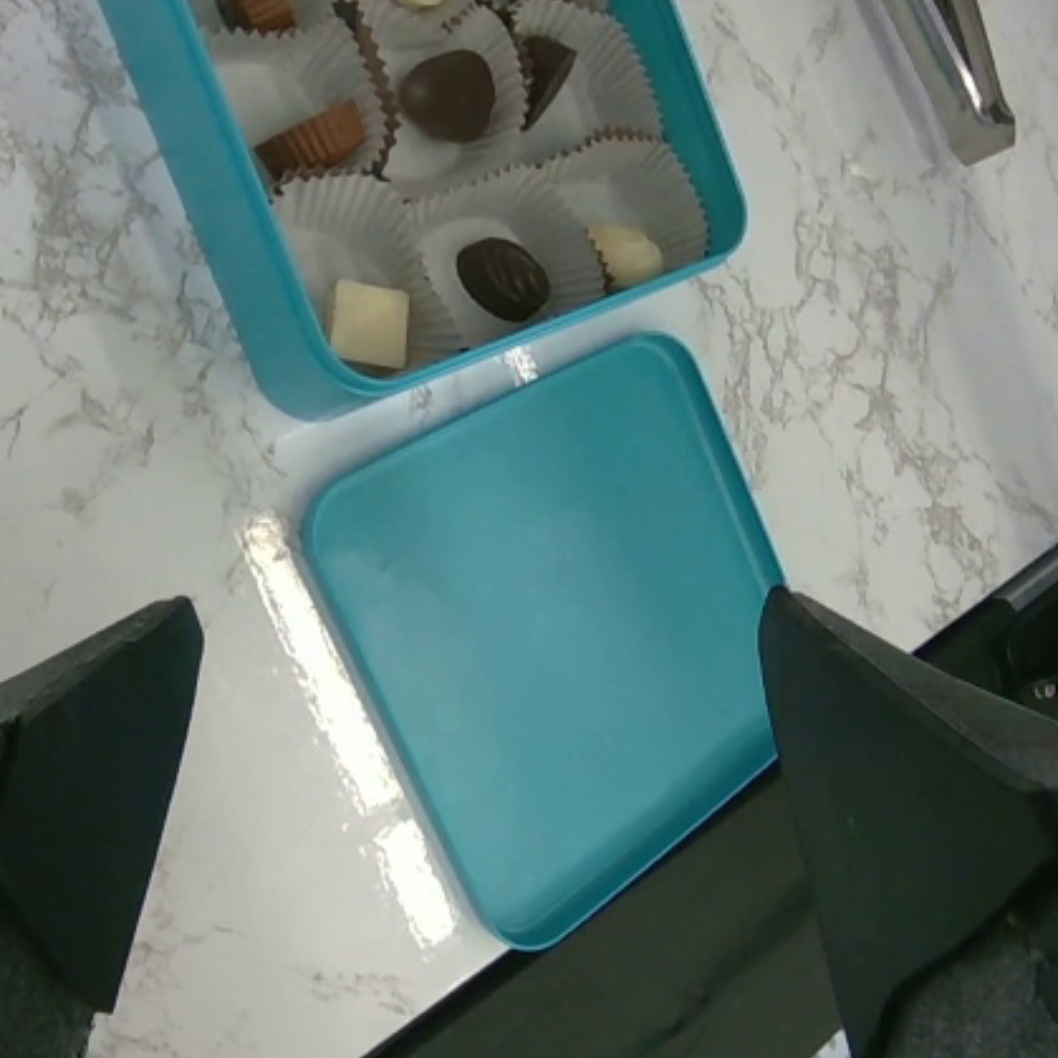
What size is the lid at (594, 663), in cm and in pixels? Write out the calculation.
True span ≈ 18.9 cm
Opposite edges: (476, 412), (677, 839)
Span in pixels = √((677 − 476)² + (839 − 412)²) = 472 px
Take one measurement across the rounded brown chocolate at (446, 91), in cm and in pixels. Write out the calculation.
True span ≈ 3.0 cm
Opposite edges: (438, 136), (455, 52)
Span in pixels = √((455 − 438)² + (136 − 52)²) = 86 px
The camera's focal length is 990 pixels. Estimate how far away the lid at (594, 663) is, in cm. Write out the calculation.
Depth = focal length × true span / span in pixels = 990 × 18.9 / 472 = 39.6 cm
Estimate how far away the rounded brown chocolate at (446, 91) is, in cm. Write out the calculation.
Depth = focal length × true span / span in pixels = 990 × 3.0 / 86 = 34.5 cm
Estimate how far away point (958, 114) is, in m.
0.510
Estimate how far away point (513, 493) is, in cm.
37.8
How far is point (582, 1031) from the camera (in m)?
0.367
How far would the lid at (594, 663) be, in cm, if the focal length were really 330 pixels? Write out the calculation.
Depth = focal length × true span / span in pixels = 330 × 18.9 / 472 = 13.2 cm
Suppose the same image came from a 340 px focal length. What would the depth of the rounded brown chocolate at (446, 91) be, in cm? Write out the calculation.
Depth = focal length × true span / span in pixels = 340 × 3.0 / 86 = 11.9 cm
